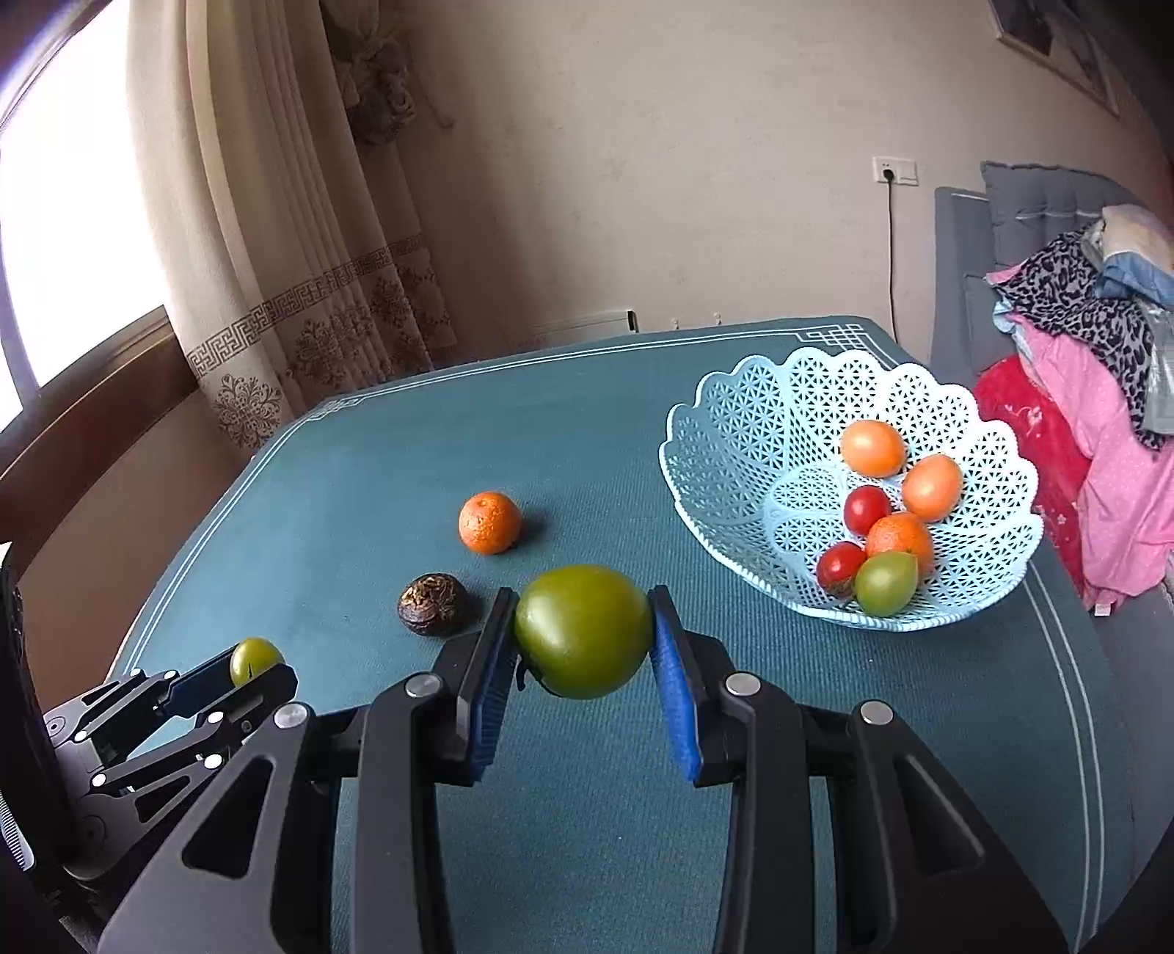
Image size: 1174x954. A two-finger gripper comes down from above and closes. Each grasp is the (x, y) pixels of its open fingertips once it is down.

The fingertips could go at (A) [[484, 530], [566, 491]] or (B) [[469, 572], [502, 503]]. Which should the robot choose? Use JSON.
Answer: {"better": "B", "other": "finger_hits_object"}

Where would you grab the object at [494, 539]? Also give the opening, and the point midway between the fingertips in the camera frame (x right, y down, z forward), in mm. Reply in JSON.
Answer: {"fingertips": [[453, 556], [538, 515]], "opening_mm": 61, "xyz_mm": [-55, 32, 286]}

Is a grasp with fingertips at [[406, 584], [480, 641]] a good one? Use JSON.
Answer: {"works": true}

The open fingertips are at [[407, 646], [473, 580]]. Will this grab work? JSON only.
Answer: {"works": true}

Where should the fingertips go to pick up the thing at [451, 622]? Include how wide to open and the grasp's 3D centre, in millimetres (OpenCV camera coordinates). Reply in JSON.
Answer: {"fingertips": [[396, 642], [481, 580]], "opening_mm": 63, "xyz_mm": [-84, 74, 247]}

